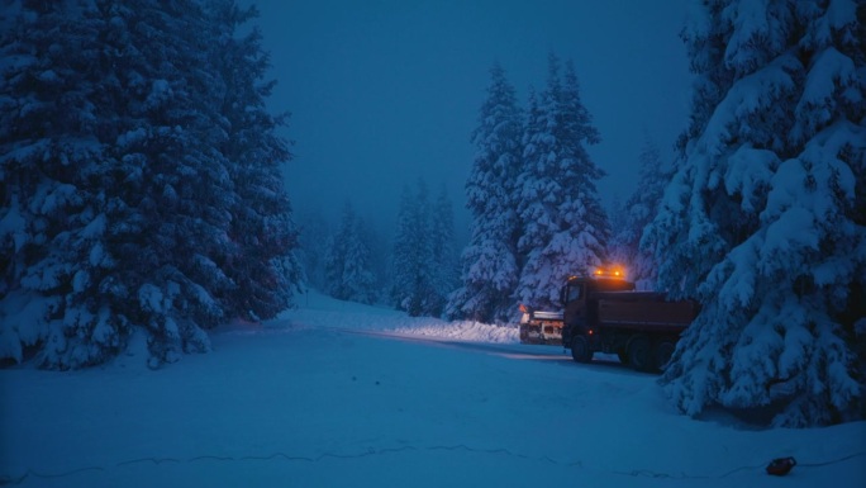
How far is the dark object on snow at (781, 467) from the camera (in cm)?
676.6
